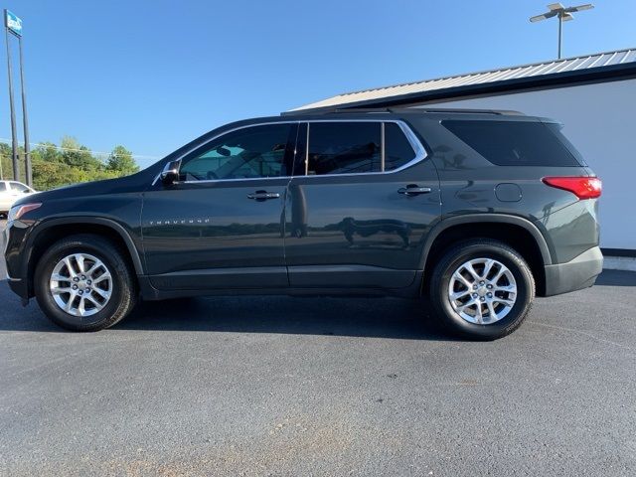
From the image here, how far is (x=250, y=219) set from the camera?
13.5ft

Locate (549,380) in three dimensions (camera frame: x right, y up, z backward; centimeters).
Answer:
(160, -98, -335)

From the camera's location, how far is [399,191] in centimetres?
405

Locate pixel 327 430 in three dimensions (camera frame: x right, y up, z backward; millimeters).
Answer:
(53, -1073, -2695)

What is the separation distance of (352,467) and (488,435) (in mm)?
809

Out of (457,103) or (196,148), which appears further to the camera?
(457,103)

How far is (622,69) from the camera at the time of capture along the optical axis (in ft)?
24.0

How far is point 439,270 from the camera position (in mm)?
4086

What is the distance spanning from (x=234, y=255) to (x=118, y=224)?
1.03m

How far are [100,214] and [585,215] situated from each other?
4.13 meters

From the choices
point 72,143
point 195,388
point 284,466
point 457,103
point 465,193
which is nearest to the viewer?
point 284,466

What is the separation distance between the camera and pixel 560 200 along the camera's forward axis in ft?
13.1

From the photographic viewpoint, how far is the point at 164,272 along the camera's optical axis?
4.20 meters

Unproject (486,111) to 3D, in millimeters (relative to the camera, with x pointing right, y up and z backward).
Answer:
(1517, 1141, -4352)

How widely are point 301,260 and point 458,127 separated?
5.91ft

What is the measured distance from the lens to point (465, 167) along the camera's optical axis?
4094 millimetres

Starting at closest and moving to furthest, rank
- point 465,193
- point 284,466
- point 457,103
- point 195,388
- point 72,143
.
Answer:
1. point 284,466
2. point 195,388
3. point 465,193
4. point 457,103
5. point 72,143

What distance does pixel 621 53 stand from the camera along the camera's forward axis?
359 inches

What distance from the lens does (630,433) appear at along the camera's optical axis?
2.63 metres

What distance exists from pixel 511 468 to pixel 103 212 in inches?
141

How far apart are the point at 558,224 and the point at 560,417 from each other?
1.76 meters

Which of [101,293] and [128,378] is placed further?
[101,293]
